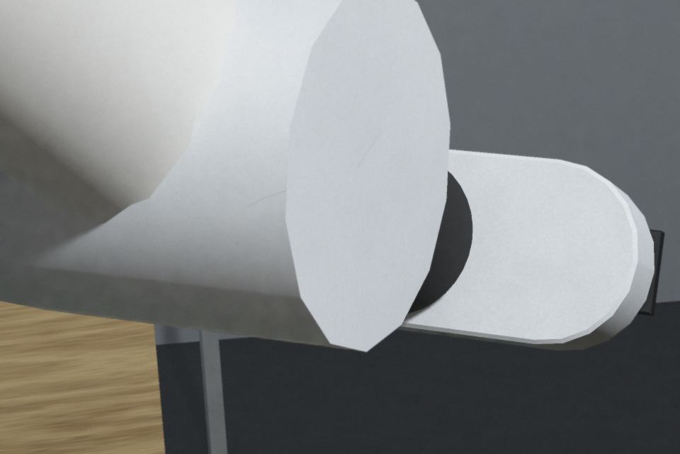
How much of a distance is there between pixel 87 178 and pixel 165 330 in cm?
378.1

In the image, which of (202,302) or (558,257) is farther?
(558,257)

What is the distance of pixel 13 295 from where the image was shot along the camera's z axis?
357 millimetres

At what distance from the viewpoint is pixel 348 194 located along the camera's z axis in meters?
0.33

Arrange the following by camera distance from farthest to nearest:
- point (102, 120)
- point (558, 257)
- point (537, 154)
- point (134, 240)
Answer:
point (537, 154) → point (558, 257) → point (134, 240) → point (102, 120)

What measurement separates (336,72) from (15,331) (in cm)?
60.1

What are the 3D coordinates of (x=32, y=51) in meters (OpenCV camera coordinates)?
(-0.051, -0.029, 0.289)

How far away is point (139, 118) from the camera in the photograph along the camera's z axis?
307mm

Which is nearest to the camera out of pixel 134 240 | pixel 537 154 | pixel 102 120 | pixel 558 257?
pixel 102 120

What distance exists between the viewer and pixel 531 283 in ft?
1.49

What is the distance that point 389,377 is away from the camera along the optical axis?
3801 millimetres

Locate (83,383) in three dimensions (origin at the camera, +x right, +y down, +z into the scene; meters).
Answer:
(-0.134, 0.082, 0.908)

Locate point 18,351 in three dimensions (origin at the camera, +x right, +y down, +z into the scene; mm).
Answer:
(-166, 64, 895)

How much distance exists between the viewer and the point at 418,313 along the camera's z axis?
0.46 m

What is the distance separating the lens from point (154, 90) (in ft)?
1.00

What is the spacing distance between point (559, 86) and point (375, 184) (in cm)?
371.3

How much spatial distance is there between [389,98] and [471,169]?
125 mm

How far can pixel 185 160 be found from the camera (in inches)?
12.43

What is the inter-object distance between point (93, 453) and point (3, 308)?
9.4 cm

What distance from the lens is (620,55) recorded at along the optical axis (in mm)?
3998

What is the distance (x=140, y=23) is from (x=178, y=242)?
44 millimetres

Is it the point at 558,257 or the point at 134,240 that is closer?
the point at 134,240
